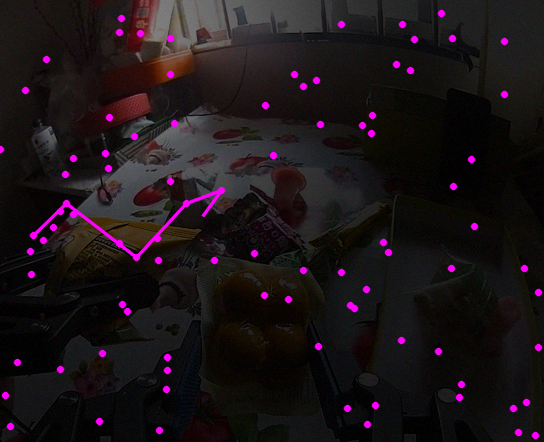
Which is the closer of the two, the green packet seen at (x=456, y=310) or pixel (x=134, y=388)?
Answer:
pixel (x=134, y=388)
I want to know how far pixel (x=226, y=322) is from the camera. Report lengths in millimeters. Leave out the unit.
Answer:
106
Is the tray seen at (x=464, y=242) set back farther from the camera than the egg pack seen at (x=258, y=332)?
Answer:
Yes
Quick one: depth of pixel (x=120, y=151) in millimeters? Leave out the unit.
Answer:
520
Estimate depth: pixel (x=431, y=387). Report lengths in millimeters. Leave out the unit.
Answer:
150
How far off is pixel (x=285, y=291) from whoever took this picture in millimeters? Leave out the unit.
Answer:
114
